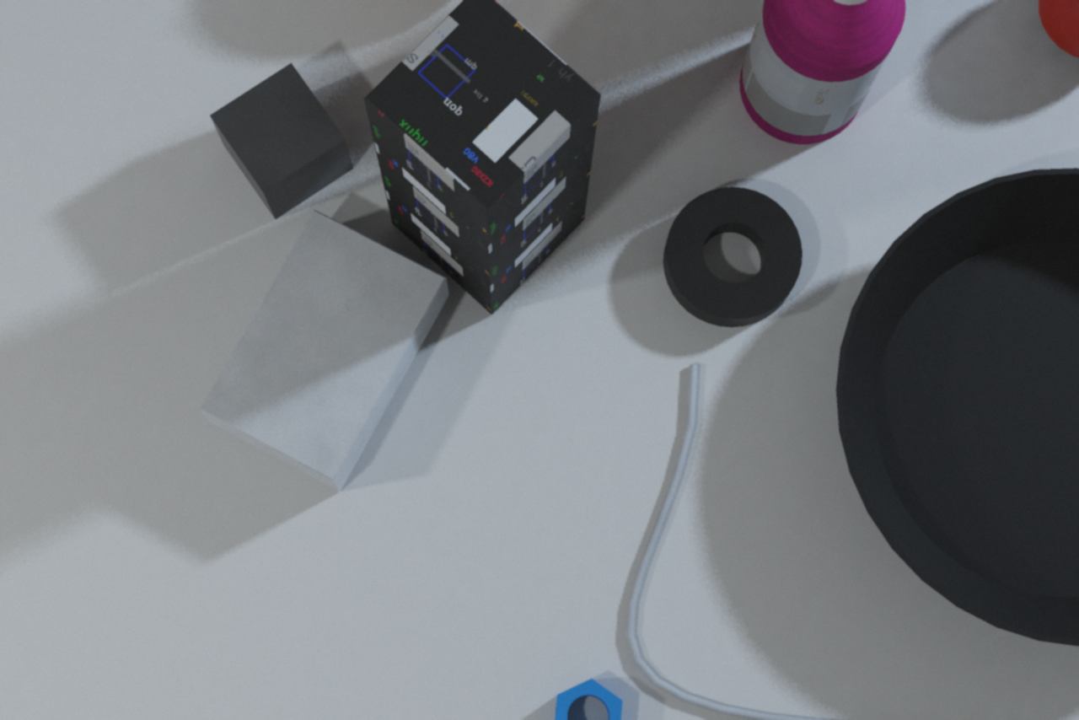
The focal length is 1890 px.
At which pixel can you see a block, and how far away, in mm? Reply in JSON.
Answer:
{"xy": [282, 141], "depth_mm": 948}

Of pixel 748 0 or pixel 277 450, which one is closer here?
pixel 277 450

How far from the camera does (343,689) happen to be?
3.089 feet

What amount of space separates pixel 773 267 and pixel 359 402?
223 mm

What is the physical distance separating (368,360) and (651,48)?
0.23 meters

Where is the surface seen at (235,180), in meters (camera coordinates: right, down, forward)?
(-0.160, -0.095, 0.995)

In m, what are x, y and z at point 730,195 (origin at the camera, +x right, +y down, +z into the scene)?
(0.099, -0.085, 0.977)

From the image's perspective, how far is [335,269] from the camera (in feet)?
3.10

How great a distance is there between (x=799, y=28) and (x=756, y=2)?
0.453 ft

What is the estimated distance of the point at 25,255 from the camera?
98.5 centimetres

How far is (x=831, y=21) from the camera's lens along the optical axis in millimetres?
875

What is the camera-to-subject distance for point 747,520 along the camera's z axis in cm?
96.2

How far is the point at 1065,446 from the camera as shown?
0.97 m

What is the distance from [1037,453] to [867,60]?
8.90 inches

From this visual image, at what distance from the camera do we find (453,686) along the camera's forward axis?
3.092 ft

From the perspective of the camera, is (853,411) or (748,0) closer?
(853,411)

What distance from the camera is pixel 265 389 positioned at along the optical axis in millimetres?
932
